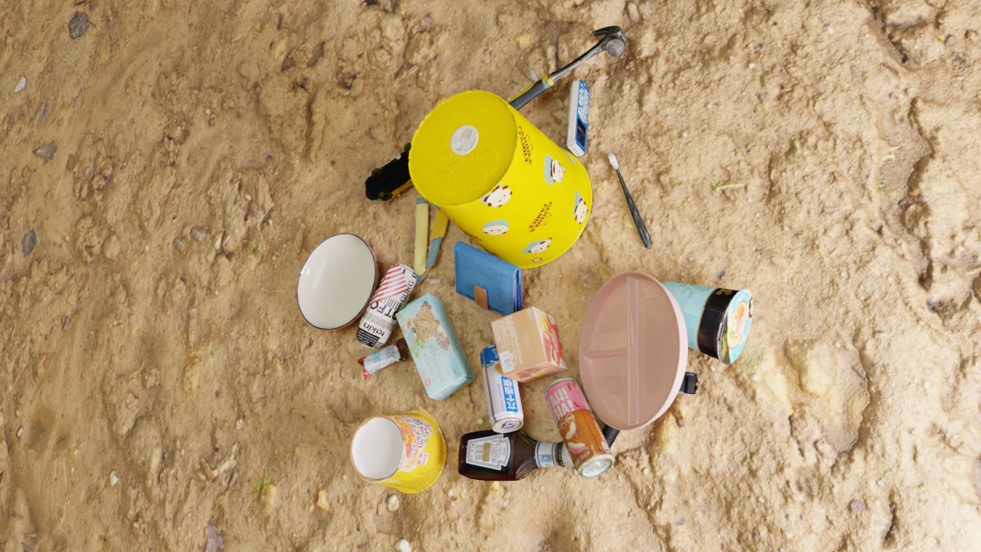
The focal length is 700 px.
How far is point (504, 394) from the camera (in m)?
1.10
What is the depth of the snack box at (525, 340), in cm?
111.3
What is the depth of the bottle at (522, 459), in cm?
110.4
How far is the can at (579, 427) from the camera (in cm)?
104.8
